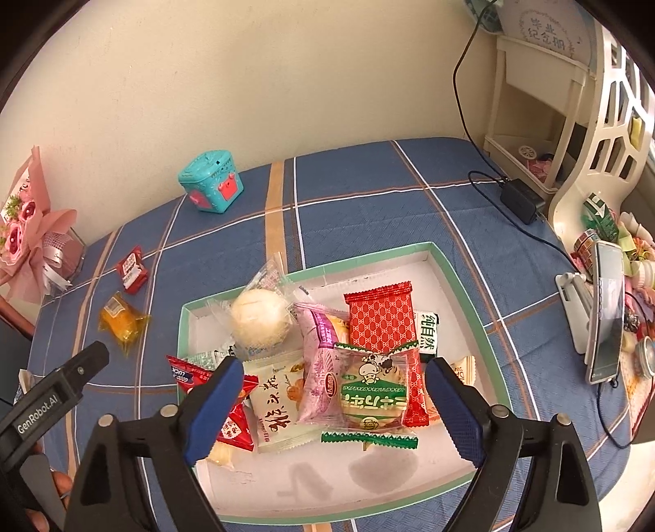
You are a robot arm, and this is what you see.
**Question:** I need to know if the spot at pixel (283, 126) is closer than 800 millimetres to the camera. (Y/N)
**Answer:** Y

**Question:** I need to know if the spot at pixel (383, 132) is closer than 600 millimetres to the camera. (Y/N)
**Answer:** Y

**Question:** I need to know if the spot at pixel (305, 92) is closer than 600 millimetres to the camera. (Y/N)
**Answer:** Y

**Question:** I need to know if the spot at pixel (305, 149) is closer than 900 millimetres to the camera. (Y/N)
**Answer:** Y

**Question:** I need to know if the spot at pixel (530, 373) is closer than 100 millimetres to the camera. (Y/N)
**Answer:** N

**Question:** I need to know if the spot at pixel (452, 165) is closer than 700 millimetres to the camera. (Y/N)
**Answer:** Y

